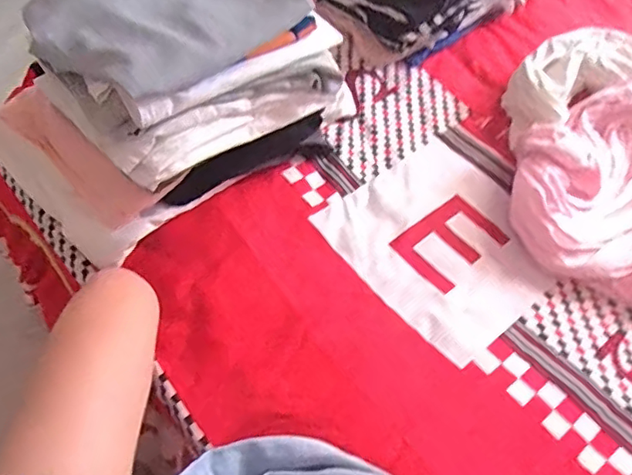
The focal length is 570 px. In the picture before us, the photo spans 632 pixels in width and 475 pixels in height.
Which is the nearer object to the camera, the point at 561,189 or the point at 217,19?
the point at 217,19

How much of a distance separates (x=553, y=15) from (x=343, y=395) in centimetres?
93.7

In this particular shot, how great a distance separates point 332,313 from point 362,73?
496 mm

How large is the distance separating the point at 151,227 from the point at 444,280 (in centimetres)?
41.7

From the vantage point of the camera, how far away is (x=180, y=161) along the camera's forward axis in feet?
2.129

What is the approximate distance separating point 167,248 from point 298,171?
0.237 m

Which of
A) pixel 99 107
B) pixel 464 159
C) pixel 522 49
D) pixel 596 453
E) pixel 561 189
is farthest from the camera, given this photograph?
pixel 522 49

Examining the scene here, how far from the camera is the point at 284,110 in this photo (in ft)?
2.479

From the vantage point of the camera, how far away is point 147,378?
2.101ft

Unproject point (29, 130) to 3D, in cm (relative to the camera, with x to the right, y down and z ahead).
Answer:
(-40.9, -15.2, 77.9)

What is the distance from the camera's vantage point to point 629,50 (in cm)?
107.2

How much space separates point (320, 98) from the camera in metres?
0.779

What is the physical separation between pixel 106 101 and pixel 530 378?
620 millimetres

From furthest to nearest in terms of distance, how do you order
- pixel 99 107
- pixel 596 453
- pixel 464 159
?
pixel 464 159 → pixel 596 453 → pixel 99 107

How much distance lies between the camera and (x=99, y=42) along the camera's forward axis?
1.968ft

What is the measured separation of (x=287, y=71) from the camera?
0.721 meters

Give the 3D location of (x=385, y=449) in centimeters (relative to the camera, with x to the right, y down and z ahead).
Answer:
(8.2, 25.5, 70.0)

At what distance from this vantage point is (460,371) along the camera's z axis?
74.6 centimetres

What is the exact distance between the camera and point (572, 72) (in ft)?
3.387

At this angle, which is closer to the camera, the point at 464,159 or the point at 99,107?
the point at 99,107

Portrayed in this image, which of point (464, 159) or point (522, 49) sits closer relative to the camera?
point (464, 159)

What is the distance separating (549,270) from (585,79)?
1.342 feet

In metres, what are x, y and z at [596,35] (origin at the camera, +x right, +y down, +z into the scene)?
(0.518, -0.375, 1.087)
